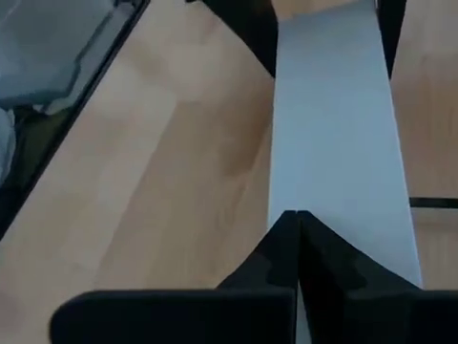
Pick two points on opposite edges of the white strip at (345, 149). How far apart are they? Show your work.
True size ≈ 4.6 cm
Edges: (271, 162), (398, 141)
Size in the image = sqrt((398 - 271)^2 + (162 - 141)^2) = 129 px
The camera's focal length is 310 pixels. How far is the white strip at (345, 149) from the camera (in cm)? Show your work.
Distance from the camera = focal length * true size / size in the image = 310 * 4.6 / 129 = 11.1 cm
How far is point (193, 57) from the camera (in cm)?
23.8
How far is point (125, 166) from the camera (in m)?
0.218
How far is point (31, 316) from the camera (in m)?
0.196
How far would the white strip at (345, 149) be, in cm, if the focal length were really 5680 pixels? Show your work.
Distance from the camera = focal length * true size / size in the image = 5680 * 4.6 / 129 = 202.5 cm
